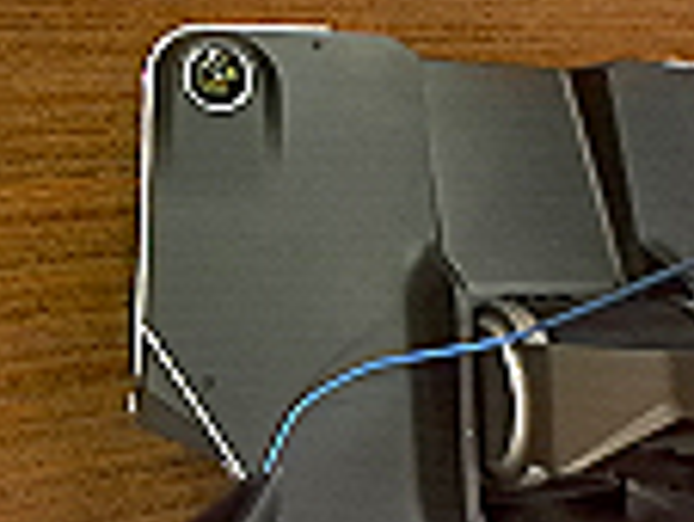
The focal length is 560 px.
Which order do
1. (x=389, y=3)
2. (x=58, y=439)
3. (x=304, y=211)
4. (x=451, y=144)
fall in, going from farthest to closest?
(x=389, y=3) → (x=58, y=439) → (x=451, y=144) → (x=304, y=211)

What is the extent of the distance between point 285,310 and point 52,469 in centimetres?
41.5

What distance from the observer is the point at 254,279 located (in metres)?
0.417

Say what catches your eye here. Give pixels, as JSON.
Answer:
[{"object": "thin blue cable", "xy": [457, 353]}]

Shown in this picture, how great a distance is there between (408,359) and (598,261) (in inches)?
9.50

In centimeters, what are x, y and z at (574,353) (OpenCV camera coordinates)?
(13.2, 5.4, 32.2)

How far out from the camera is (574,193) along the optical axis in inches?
21.17

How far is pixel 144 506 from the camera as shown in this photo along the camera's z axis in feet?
2.116

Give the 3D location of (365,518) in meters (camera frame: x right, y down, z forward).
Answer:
(0.013, 0.177, 0.383)

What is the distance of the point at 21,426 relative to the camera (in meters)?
0.638

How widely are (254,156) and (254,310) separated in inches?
4.76

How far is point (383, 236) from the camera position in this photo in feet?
1.448

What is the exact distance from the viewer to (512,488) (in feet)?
1.190

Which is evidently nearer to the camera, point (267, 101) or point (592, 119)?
point (267, 101)

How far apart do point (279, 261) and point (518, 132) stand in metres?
0.279

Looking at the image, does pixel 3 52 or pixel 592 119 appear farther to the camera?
pixel 3 52

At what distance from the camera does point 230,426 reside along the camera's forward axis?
39.1 cm

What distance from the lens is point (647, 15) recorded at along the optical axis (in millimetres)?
857
